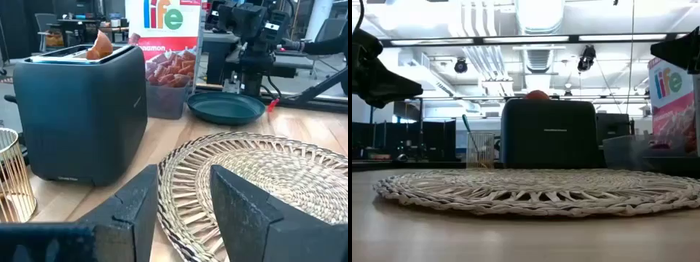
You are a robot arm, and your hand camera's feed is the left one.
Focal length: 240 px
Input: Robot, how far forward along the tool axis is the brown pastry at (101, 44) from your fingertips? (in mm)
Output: 253 millimeters
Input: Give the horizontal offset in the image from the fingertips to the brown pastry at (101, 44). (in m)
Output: left 0.098 meters
